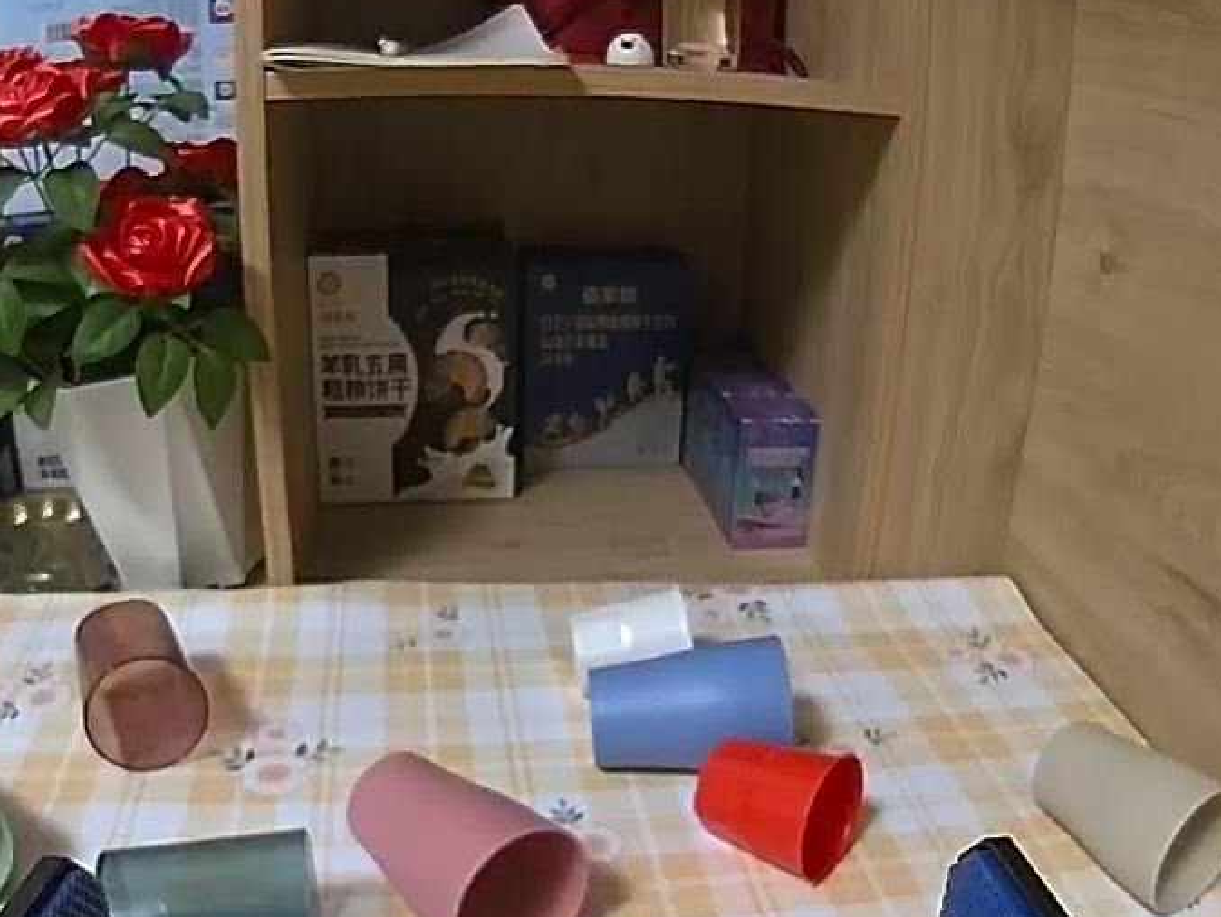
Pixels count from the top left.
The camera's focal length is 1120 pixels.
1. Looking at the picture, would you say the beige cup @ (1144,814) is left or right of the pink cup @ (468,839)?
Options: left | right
right
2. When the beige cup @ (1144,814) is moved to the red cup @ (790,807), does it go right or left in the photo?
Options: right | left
left
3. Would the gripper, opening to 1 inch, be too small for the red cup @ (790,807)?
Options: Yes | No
Yes
